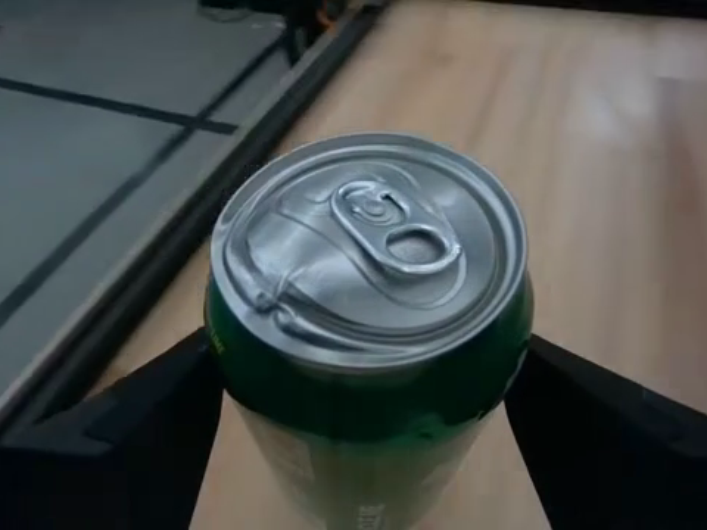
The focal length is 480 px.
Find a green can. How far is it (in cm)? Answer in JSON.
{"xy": [368, 309], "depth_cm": 7.2}
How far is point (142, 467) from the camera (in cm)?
6.5
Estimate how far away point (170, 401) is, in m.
0.074
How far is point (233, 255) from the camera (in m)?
0.079
